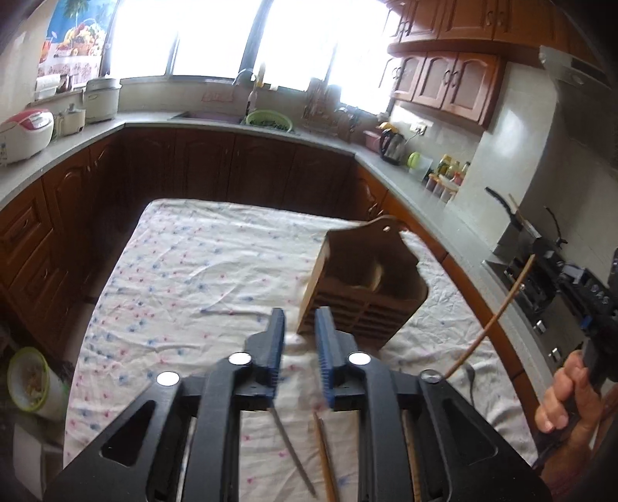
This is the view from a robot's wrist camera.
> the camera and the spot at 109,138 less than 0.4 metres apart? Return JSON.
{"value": false}
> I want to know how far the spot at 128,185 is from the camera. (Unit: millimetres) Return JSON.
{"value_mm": 1201}
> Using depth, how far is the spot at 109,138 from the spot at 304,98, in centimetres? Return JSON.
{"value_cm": 136.1}
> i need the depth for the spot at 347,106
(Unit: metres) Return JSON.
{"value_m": 1.528}
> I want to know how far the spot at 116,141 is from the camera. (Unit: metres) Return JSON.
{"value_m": 0.933}
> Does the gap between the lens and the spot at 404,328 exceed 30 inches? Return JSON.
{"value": false}
